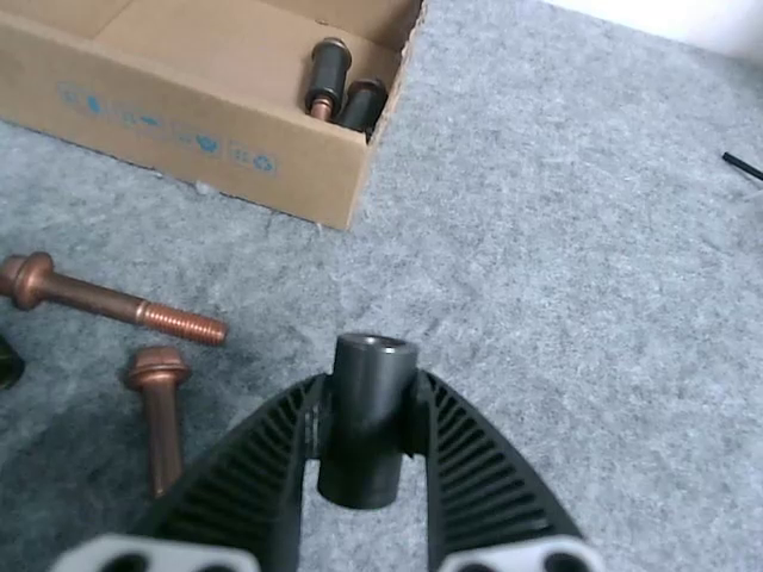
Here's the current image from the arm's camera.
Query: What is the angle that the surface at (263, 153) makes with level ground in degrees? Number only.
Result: 89
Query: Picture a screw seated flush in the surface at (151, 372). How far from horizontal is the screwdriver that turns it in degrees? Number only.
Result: 64
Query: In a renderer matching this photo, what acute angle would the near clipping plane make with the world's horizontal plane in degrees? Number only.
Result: 36
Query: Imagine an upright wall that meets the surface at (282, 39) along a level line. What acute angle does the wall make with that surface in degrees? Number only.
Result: 90
